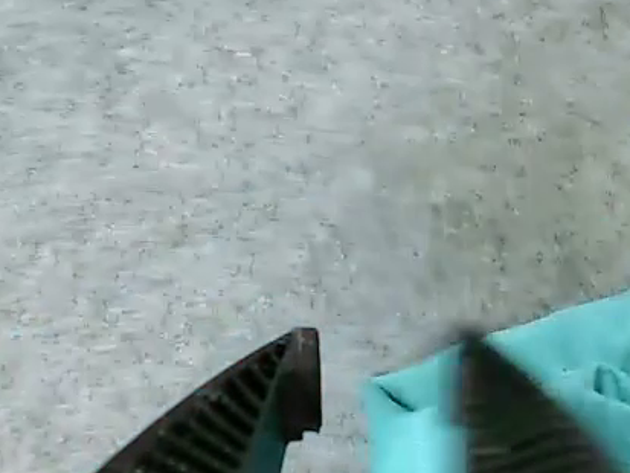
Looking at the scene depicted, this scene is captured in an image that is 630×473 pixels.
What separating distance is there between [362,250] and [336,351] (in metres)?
0.036

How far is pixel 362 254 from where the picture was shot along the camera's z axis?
24.0cm

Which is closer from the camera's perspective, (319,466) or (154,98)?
(319,466)

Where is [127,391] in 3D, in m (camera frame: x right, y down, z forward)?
(-0.063, 0.052, 0.238)

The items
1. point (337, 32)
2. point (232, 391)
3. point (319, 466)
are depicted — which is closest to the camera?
point (232, 391)

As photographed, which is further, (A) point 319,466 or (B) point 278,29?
(B) point 278,29

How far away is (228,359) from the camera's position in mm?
238

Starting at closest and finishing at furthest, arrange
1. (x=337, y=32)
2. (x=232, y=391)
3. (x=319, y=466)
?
(x=232, y=391) < (x=319, y=466) < (x=337, y=32)

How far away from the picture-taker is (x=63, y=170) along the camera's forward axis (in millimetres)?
264

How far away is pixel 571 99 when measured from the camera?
24.8 cm

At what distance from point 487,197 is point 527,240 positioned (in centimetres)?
2.0

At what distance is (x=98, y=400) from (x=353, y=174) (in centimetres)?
11.6

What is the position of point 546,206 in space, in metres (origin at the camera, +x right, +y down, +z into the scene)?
(0.081, -0.010, 0.238)

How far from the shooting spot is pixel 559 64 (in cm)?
25.3

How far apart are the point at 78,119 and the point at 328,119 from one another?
0.097 meters

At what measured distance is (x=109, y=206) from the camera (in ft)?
0.843

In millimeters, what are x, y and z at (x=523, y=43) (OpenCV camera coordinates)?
(78, -72, 257)

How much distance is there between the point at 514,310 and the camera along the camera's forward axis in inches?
9.00

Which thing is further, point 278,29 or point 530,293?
point 278,29

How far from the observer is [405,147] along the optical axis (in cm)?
24.8

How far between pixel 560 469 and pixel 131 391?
0.578ft

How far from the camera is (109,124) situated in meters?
0.267

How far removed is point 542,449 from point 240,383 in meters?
0.048
